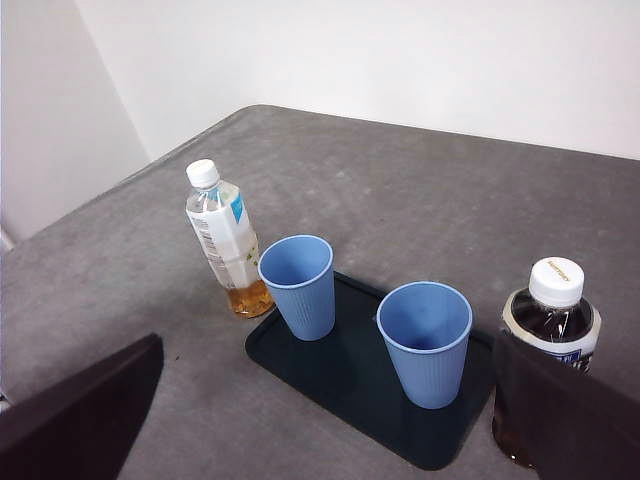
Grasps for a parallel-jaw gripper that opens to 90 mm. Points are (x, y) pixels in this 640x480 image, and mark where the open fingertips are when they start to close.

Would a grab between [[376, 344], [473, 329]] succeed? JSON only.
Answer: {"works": true}

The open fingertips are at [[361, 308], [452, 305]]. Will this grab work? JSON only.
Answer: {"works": false, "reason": "finger_hits_object"}

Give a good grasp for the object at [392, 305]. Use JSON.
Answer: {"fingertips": [[376, 335], [475, 333]]}

